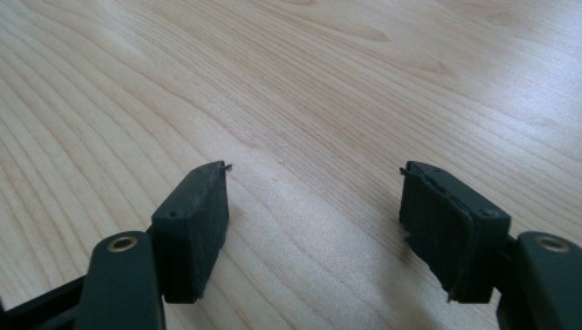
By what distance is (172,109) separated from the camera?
13.4 centimetres

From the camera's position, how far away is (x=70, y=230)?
106 millimetres

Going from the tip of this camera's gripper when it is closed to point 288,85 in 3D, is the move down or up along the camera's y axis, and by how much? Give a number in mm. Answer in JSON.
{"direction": "up", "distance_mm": 44}

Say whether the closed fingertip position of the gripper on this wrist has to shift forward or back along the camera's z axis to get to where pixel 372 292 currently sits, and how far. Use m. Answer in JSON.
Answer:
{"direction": "back", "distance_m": 0.018}

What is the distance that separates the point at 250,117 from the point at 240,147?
0.053 feet

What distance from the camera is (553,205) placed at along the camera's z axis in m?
0.109

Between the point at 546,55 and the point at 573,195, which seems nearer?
the point at 573,195

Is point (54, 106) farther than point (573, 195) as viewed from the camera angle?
Yes

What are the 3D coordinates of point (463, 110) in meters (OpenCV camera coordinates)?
(0.077, -0.024, 0.133)

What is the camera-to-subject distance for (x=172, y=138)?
0.126 m

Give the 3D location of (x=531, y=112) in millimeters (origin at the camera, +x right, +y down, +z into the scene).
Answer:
(108, -23, 132)

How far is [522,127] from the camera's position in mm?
128

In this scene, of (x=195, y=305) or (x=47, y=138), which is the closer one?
(x=195, y=305)

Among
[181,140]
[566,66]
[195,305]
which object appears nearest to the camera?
[195,305]

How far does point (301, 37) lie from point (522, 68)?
11.1cm

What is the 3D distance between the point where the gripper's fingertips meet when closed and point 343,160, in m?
0.017

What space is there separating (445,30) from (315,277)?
5.82 inches

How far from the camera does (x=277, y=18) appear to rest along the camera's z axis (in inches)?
6.59

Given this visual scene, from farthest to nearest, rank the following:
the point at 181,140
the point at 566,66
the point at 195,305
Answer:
the point at 566,66
the point at 181,140
the point at 195,305

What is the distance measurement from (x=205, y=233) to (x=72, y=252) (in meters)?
0.065

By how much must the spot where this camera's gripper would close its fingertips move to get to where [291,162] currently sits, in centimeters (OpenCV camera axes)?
(-0.8, -0.7, 0.7)

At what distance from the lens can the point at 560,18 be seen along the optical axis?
16.6 centimetres

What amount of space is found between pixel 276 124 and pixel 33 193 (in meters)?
0.098

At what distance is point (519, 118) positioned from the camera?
0.130 m

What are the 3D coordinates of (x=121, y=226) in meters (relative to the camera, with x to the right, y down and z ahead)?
(-0.060, 0.022, 0.106)

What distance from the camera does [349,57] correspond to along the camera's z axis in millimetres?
151
